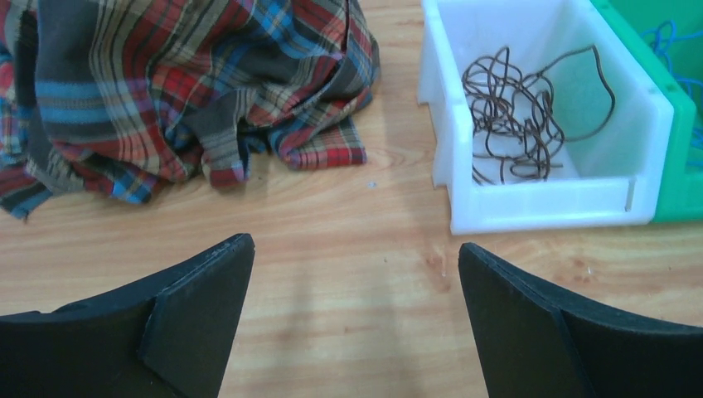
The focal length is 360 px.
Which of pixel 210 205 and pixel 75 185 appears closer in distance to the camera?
pixel 75 185

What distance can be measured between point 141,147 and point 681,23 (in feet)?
1.368

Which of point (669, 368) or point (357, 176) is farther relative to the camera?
point (357, 176)

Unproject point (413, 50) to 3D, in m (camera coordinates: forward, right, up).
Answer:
(0.363, 0.056, 0.154)

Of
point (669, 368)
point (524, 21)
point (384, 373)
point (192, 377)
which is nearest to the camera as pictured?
point (669, 368)

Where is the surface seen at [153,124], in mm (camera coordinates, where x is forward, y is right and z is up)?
(236, -136, 52)

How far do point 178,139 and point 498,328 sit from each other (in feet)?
0.775

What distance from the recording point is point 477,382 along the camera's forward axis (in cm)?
19.3

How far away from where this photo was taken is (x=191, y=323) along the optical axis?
9.5 cm

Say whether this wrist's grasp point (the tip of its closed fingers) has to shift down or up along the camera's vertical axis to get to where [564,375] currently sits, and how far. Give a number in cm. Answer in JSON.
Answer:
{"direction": "down", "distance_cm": 1.7}

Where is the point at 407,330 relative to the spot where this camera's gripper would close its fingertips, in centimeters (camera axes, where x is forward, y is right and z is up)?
(6.1, 3.0, -5.6)

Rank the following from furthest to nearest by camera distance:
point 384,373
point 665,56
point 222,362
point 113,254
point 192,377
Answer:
point 665,56
point 113,254
point 384,373
point 222,362
point 192,377

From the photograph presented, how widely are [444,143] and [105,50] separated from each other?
7.94 inches

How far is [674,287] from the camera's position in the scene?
0.217 m

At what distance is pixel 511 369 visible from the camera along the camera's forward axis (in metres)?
0.098

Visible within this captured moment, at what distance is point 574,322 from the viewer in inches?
2.81

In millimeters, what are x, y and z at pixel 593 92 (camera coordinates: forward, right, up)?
(240, 160, 75)

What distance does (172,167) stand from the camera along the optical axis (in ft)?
0.815

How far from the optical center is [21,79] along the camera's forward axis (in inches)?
8.79

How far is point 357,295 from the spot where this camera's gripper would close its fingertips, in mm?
84

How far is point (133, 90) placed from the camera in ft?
0.725

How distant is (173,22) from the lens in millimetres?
209

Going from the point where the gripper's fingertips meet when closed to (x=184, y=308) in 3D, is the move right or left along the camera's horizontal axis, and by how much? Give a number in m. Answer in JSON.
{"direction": "left", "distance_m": 0.044}

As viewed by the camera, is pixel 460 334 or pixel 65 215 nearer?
pixel 460 334

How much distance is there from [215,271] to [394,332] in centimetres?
13.1

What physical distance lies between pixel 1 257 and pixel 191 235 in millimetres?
134

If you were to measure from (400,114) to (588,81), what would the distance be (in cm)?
13.9
